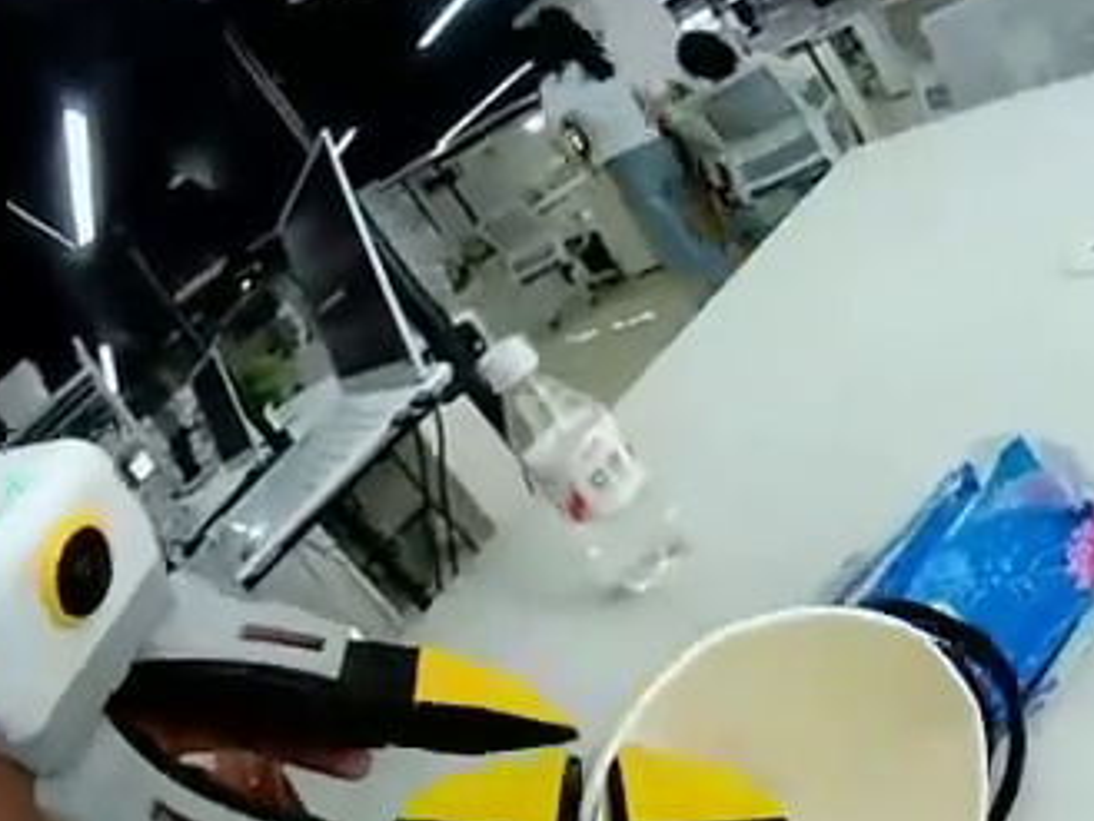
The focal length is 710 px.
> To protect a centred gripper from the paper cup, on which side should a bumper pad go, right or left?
right
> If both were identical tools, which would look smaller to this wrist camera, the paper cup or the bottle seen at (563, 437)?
the bottle
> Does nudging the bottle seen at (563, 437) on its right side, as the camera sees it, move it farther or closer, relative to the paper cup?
farther
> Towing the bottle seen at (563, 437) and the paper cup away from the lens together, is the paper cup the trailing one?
yes
